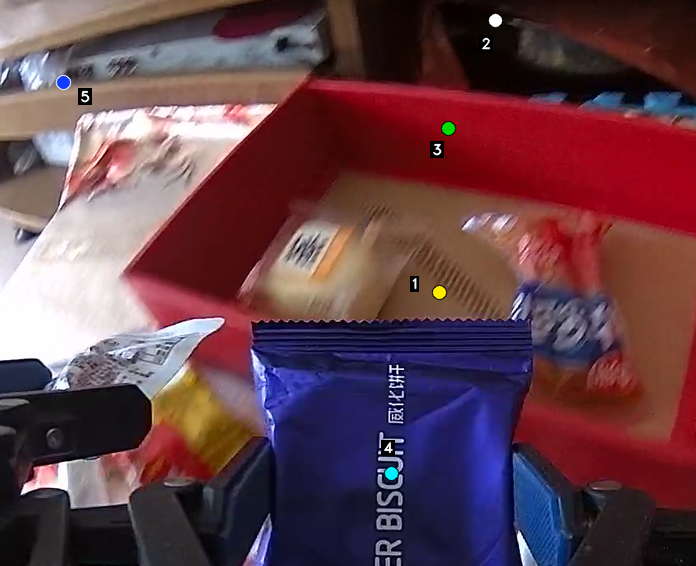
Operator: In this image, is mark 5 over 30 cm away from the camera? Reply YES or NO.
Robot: YES.
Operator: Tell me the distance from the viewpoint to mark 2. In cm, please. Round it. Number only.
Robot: 47
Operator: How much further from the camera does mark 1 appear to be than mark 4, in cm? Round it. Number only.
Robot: 19
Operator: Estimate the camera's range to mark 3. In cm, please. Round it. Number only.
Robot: 35
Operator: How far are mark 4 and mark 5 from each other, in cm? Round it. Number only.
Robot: 61
